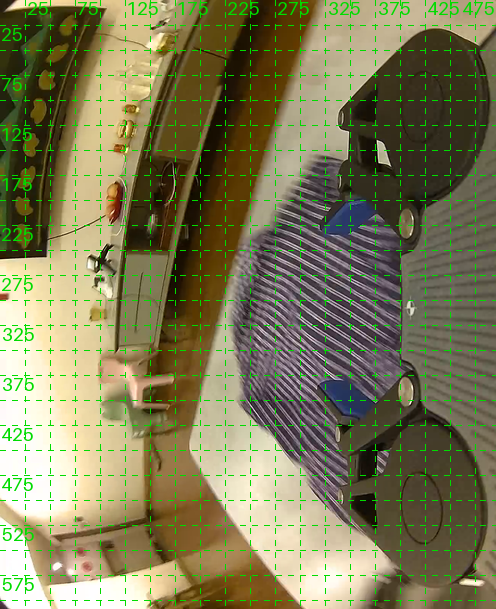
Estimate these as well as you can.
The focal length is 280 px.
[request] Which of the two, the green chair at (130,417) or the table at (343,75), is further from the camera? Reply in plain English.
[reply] I think the green chair.
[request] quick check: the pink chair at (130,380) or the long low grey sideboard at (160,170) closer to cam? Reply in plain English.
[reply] The closer one is the long low grey sideboard.
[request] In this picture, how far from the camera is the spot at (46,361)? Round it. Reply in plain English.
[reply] Close to 1.7 metres.
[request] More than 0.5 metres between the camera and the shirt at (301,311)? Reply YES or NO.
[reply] NO
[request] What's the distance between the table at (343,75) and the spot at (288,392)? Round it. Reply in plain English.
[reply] 0.4 metres or so.
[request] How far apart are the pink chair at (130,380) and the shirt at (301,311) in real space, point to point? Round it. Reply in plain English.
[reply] ~2.1 metres
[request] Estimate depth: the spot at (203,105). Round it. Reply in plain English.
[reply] Roughly 1.1 metres.
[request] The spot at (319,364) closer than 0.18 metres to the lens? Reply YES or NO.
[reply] NO
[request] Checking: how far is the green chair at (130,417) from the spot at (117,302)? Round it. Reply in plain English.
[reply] Somewhere around 1.2 metres.
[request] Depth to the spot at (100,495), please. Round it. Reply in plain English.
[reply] Roughly 2.8 metres from the viewpoint.
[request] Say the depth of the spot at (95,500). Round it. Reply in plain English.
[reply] About 2.8 metres.
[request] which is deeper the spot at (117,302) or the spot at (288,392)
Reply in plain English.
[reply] That's the spot at (117,302).
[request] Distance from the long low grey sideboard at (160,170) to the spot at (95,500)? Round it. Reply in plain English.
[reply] Looks like 4.2 metres.
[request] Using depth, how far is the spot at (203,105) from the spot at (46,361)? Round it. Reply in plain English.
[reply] I'd say 2.0 metres.
